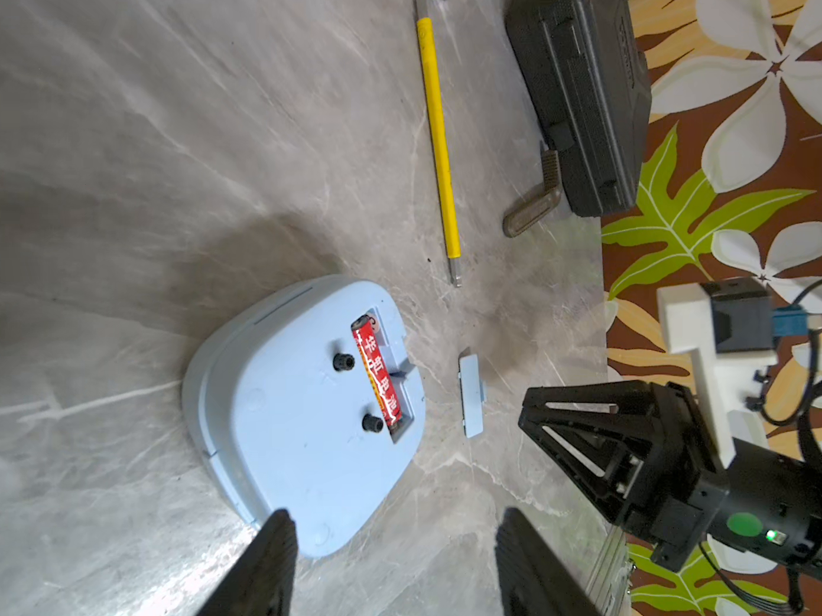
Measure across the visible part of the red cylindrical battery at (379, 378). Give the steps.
Actual size ≈ 5.1 cm
Edges: (359, 318), (396, 425)
Size in pixels = sqrt((396 - 359)^2 + (425 - 318)^2) = 113 px
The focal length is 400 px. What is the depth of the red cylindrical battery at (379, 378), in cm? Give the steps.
Depth = focal length * actual size / size in pixels = 400 * 5.1 / 113 = 18.1 cm
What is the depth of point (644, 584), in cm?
65.6
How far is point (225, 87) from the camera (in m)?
0.16
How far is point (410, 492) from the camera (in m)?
0.25
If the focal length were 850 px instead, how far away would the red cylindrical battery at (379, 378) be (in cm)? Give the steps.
Depth = focal length * actual size / size in pixels = 850 * 5.1 / 113 = 38.4 cm
